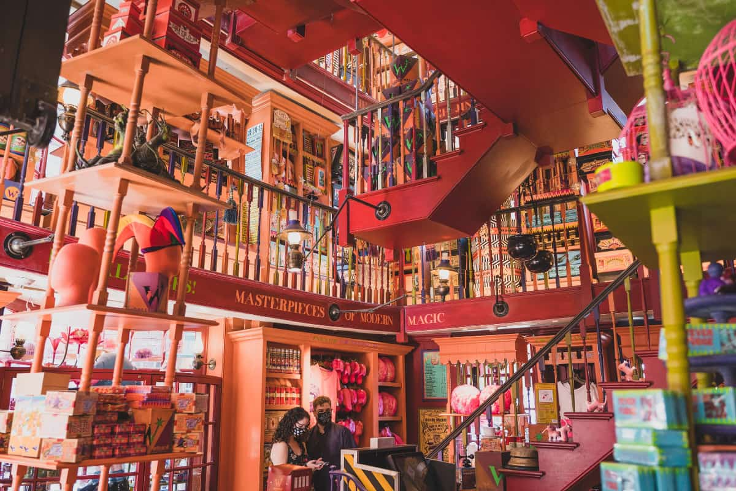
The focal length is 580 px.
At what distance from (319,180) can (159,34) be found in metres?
6.81

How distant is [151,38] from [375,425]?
6.17 meters

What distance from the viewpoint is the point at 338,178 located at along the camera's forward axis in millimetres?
10766

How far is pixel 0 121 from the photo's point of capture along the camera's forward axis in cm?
166

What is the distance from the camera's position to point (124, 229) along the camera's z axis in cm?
272

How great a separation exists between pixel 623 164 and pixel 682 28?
0.70 meters

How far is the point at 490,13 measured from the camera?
3475 mm

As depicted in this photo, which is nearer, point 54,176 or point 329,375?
point 54,176

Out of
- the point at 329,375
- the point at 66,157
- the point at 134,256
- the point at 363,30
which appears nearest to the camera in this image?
the point at 134,256

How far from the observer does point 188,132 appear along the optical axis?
500 centimetres

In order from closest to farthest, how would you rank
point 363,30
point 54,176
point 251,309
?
point 54,176 < point 363,30 < point 251,309

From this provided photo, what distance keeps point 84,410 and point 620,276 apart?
3.81 meters

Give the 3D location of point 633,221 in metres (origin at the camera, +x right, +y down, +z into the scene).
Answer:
(0.69, -0.06, 1.52)

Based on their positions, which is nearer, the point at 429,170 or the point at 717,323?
the point at 717,323

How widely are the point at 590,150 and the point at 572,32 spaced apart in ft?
23.1

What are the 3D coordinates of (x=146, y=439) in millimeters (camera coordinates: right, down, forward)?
(-904, 793, 2391)

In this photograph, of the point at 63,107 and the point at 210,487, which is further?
the point at 210,487

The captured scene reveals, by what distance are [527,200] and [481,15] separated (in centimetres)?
619

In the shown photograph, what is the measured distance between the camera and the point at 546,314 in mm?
6367

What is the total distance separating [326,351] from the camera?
7.88 meters

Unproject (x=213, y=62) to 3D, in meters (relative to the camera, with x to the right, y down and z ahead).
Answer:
(-0.79, -0.93, 2.99)

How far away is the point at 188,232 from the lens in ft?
9.38

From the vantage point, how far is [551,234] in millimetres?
9297
